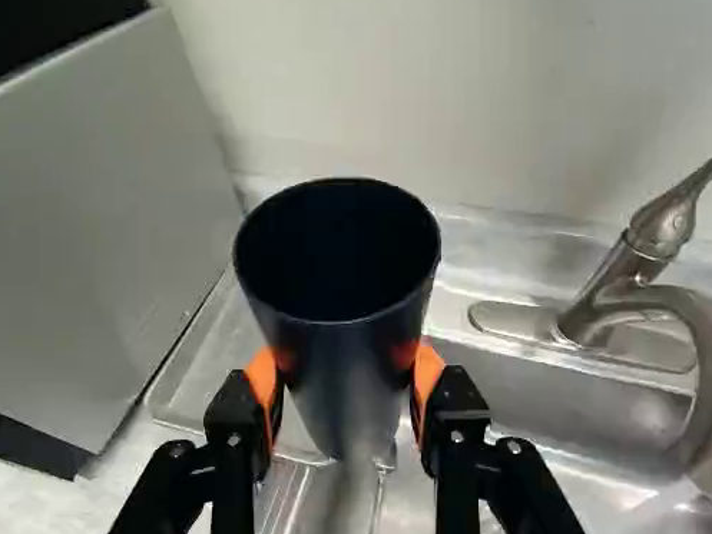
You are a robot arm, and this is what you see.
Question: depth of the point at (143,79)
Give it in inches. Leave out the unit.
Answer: 12.4

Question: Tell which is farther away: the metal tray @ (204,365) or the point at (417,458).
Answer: point at (417,458)

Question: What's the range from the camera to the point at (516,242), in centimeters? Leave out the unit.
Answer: 47.1

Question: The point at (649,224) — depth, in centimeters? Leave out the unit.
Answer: 31.4

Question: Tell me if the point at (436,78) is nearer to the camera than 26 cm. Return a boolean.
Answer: false

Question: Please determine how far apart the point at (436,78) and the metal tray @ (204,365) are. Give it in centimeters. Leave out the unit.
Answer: 42.9

